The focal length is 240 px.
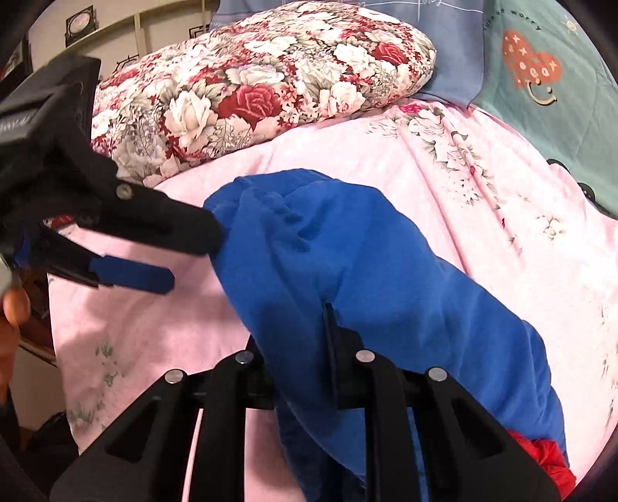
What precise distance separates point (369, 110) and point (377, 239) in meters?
0.36

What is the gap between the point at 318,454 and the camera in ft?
0.29

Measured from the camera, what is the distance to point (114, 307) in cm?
14.3

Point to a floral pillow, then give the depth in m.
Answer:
(251,89), 0.243 m

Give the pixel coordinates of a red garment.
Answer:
(541, 459)

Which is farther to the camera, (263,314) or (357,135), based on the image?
(357,135)

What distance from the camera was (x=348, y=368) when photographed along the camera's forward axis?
7.2cm

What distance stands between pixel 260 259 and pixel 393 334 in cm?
7.6

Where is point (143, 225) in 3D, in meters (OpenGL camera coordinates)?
(-0.054, 0.009, -0.066)

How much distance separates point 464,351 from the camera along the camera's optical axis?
10.6 centimetres

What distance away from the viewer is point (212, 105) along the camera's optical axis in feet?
0.77

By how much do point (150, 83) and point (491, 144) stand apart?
564 mm

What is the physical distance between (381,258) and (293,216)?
0.178ft

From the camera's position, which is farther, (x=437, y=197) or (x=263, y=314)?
(x=437, y=197)

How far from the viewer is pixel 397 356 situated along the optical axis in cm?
10.6

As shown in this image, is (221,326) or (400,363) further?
(221,326)

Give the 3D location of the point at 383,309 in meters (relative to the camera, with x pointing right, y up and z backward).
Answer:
(0.040, -0.030, -0.115)

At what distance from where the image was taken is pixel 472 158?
0.26 metres

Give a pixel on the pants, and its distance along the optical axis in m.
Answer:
[347, 263], 0.126 m

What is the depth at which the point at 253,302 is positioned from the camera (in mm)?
89
